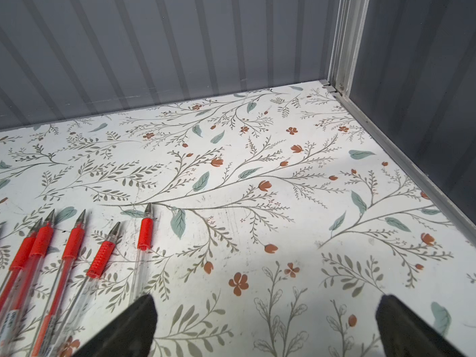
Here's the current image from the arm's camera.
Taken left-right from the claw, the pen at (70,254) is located eighteen centimetres to the left.
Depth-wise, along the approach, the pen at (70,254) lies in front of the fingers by nine centimetres.
